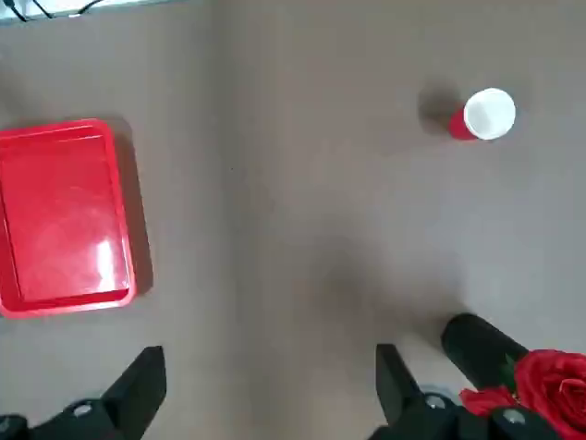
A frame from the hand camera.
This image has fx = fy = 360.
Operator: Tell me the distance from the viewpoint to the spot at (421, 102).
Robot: roughly 61.8 cm
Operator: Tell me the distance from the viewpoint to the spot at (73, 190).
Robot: roughly 64.4 cm
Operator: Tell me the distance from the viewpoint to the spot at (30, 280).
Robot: roughly 65.7 cm
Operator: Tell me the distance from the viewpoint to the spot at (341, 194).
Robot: roughly 63.2 cm
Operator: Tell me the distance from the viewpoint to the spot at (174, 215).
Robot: roughly 64.5 cm
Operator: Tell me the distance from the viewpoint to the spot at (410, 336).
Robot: roughly 64.4 cm
